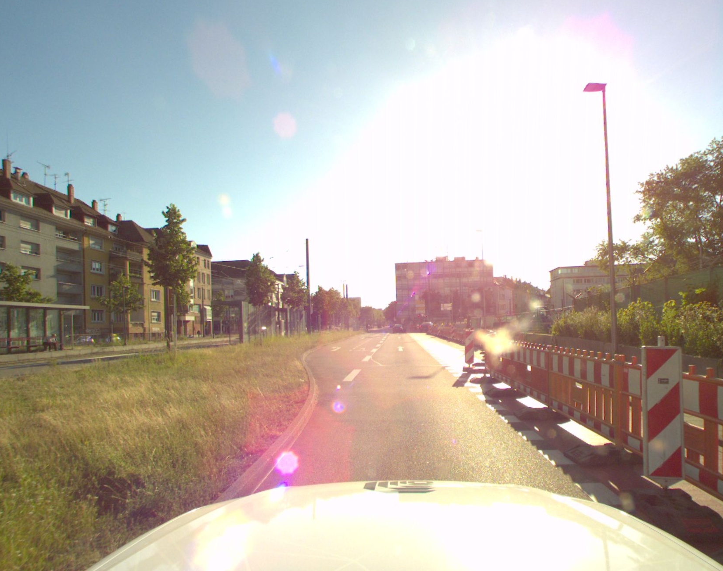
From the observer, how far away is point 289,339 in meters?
30.1

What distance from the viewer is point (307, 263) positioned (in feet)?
139

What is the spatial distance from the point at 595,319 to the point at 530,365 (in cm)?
1050

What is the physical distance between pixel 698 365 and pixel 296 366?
1094cm

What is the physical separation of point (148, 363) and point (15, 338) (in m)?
16.2

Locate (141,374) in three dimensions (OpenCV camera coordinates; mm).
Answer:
(-6172, 2527, 12443)

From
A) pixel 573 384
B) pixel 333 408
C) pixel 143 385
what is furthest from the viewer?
pixel 143 385

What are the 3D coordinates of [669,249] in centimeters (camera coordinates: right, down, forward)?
(4159, -472, 5478)

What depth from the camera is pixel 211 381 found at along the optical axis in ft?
35.5

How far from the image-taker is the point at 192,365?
47.9 ft

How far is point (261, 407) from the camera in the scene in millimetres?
7376

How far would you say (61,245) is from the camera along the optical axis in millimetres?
55448

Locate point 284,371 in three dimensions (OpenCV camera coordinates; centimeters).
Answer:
(-218, 250, 1248)

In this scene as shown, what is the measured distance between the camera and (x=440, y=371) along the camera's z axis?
1340 centimetres

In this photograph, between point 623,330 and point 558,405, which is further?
point 623,330

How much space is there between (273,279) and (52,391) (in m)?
17.5

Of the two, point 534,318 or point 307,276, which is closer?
point 307,276

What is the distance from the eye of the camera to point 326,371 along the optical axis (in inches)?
537

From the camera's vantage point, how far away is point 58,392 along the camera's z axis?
362 inches

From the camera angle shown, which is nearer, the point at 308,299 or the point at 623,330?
the point at 623,330

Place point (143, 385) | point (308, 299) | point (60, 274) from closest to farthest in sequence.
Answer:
point (143, 385) → point (308, 299) → point (60, 274)

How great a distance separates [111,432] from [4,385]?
21.8 feet

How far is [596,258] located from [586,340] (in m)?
40.5
